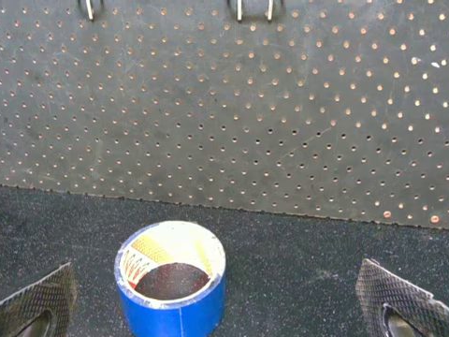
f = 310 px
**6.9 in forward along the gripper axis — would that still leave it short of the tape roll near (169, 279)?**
no

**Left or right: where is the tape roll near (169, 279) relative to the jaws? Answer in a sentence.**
Relative to the gripper, the tape roll near (169, 279) is on the left.

